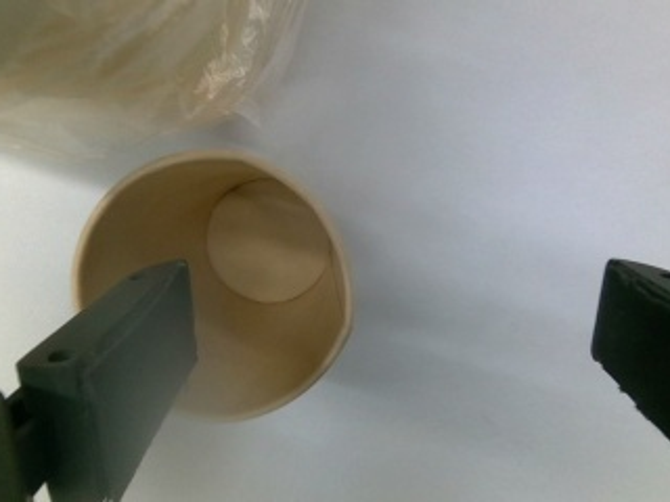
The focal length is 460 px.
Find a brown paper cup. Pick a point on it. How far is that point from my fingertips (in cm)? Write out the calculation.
Where the fingertips would meet: at (387, 277), depth ≈ 11.2 cm
Brown paper cup: at (208, 210), depth ≈ 18.8 cm
Forward = object depth - fingertip depth = 18.8 - 11.2 = 7.6 cm
Right of the fingertips ≈ -6.8 cm
Down from the fingertips ≈ -2.3 cm
Straight-line distance = √(forward² + right² + down²) = √(7.6² + (-6.8)² + (-2.3)²) = 10.5 cm
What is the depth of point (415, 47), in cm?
18.3
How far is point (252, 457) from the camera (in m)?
0.217
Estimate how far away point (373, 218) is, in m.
0.195
